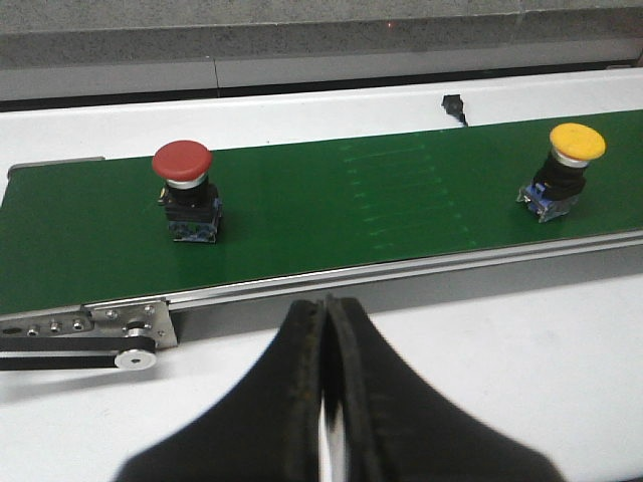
Input: Range to the red button @ (182, 160)?
Output: approximately 0.323 meters
Input: Width of the red button @ (182, 160) please.
Output: approximately 0.038 meters
Input: how far away is the yellow button @ (577, 141) from the red button @ (182, 160)
Output: approximately 0.279 meters
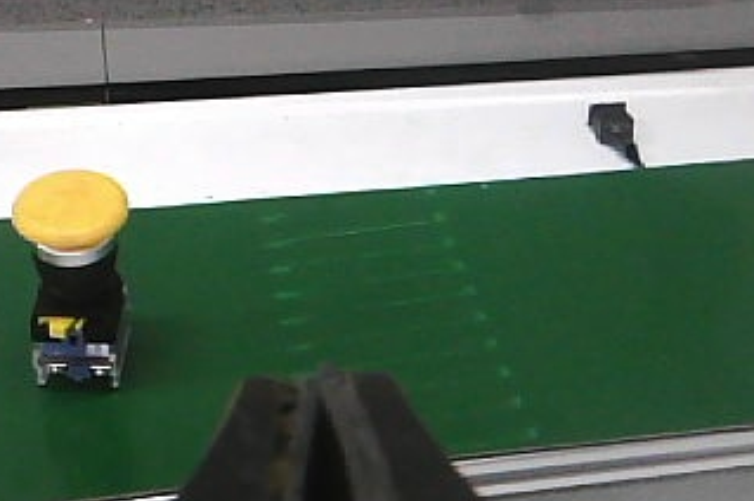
Input: Range to the yellow button @ (67, 209)?
Output: approximately 0.376 meters
Input: Width of the yellow button @ (67, 209) please.
Output: approximately 0.036 meters
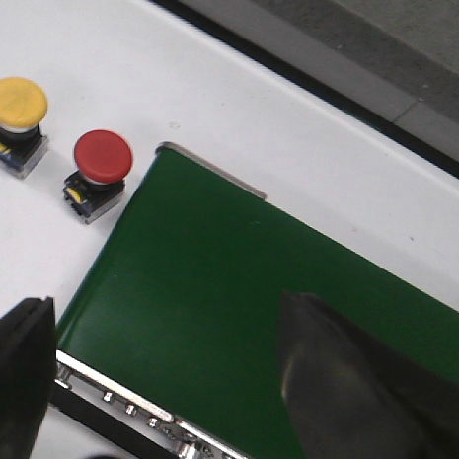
Input: Range to the red button @ (103, 155)?
Output: approximately 0.309 meters
